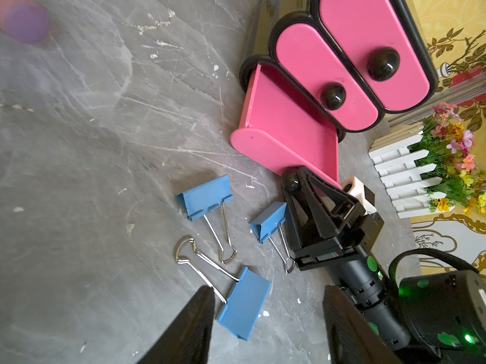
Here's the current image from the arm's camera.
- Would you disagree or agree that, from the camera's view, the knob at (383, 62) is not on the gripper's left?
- agree
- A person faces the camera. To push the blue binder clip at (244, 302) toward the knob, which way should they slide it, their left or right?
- left
